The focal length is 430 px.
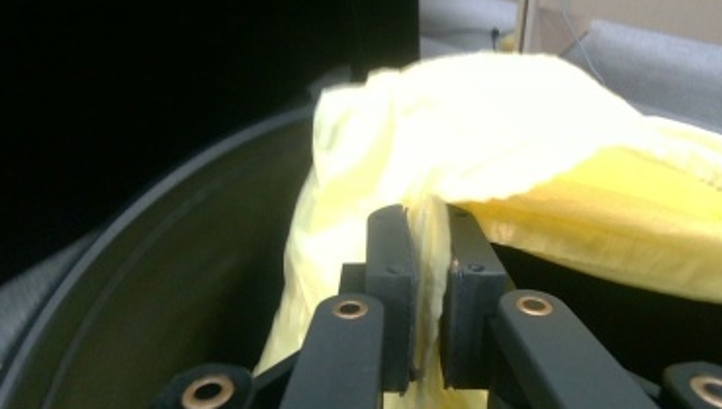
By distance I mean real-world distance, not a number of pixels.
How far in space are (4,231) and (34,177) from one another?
0.592ft

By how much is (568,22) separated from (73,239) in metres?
1.970

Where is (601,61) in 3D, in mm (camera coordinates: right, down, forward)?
(1003, -596, 1731)

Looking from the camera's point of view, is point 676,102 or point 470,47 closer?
point 676,102

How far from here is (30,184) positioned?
47.05 inches

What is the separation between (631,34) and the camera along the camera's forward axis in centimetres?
183.7

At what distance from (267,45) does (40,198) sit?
815 millimetres

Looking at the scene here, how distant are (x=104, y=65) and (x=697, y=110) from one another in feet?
6.231

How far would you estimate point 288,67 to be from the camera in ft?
5.074

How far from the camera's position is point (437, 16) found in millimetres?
2180

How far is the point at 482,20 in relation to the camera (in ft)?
6.849

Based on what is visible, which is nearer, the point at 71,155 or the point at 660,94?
the point at 71,155

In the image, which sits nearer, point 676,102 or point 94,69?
point 94,69

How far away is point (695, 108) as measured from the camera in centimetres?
146.4

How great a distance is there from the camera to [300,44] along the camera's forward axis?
1.527m

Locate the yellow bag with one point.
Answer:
[509, 139]

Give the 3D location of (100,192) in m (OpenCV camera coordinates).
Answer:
(-0.800, -0.036, 1.333)

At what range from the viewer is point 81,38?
1.099 m
